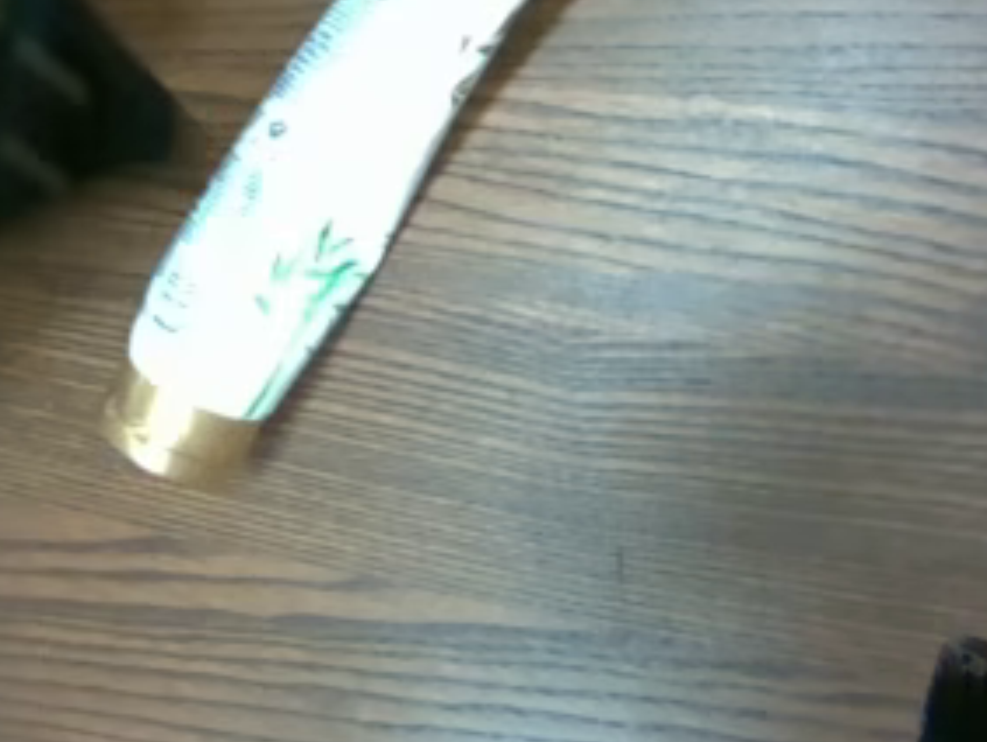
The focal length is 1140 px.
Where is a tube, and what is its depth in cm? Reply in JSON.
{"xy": [299, 211], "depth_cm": 33.5}
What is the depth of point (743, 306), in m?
0.336
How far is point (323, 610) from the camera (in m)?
0.380
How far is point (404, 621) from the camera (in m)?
0.371
